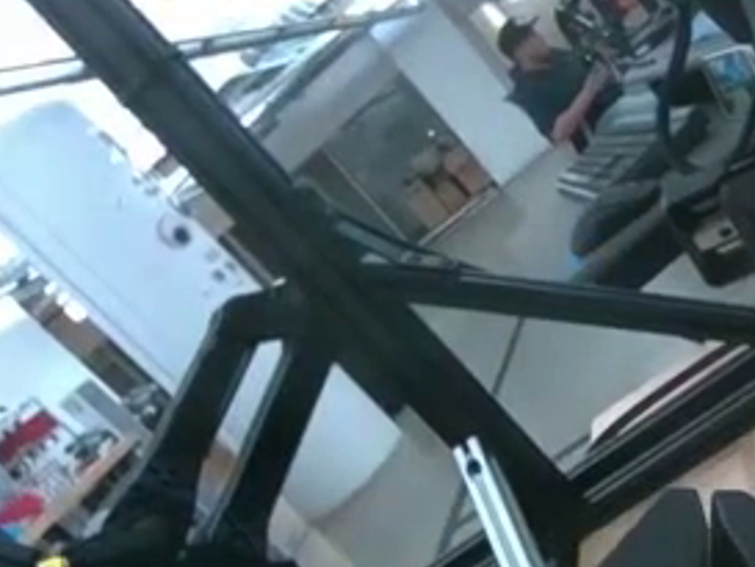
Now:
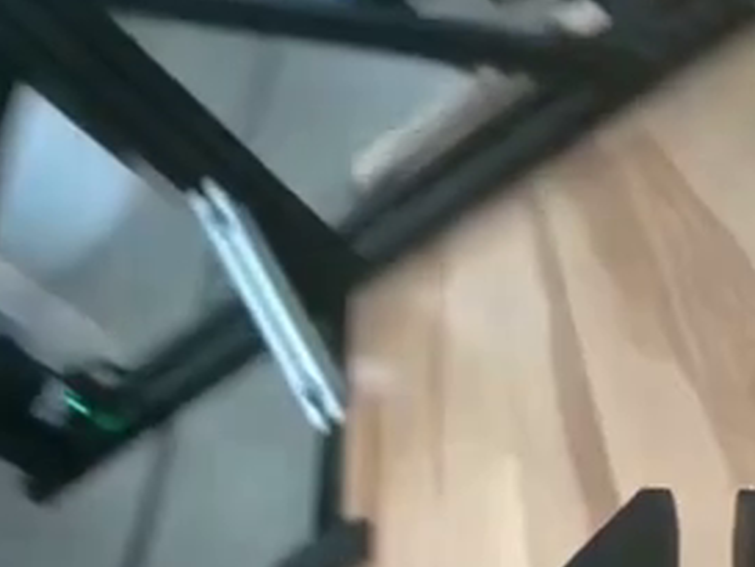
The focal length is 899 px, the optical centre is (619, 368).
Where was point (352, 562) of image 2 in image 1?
out of view
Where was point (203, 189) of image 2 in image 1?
[466, 444]
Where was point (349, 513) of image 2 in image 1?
out of view
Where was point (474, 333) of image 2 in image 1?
out of view
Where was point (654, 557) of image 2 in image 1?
on the gripper
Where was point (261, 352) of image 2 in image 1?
out of view
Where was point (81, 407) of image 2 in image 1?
out of view
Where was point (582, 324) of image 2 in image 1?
out of view
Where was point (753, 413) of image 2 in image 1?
out of view
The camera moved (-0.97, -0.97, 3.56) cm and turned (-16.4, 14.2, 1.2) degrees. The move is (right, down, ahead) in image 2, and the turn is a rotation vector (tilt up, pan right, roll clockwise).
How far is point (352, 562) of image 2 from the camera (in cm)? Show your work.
In image 1: out of view, so can't triangulate
Depth by eye ≈ 40.3 cm
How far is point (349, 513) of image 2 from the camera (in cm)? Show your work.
In image 1: out of view, so can't triangulate
Depth by eye ≈ 43.1 cm
